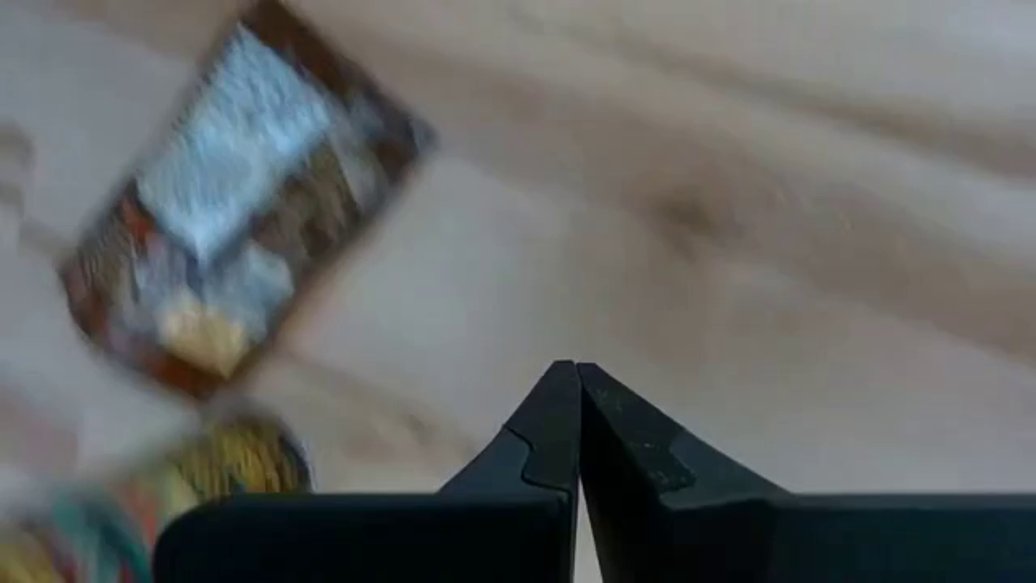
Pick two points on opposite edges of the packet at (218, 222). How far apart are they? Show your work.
True size: about 13.5 cm
Endpoints: (110, 353), (352, 62)
Apparent size = sqrt((352 - 110)^2 + (353 - 62)^2) = 378 px
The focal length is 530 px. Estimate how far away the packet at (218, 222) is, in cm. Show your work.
Depth = focal length * true size / apparent size = 530 * 13.5 / 378 = 18.9 cm
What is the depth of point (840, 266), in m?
0.151
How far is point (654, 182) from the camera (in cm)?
15.7
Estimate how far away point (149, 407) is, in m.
0.200
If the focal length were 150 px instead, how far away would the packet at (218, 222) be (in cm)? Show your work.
Depth = focal length * true size / apparent size = 150 * 13.5 / 378 = 5.4 cm
